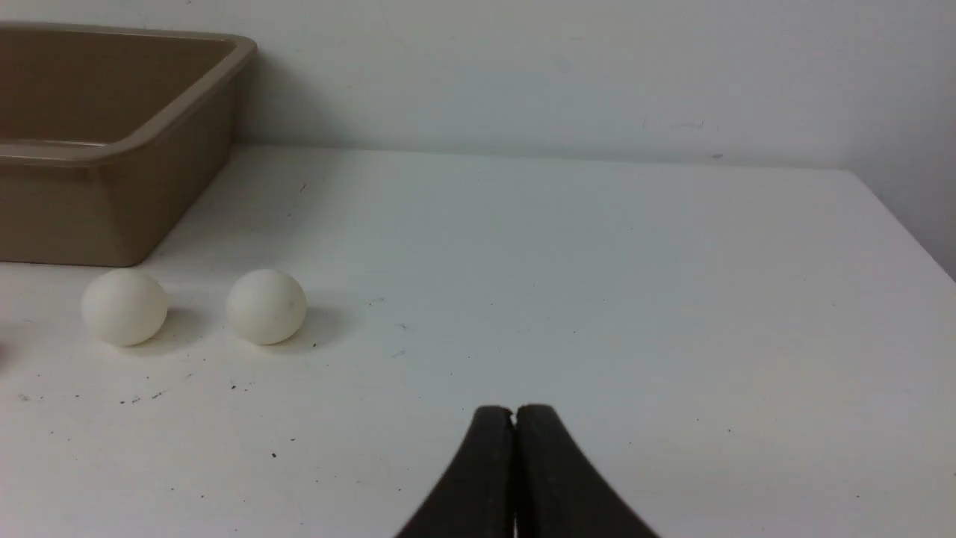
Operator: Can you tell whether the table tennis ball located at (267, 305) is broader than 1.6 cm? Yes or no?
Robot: Yes.
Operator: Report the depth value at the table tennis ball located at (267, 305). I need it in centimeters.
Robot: 34.6
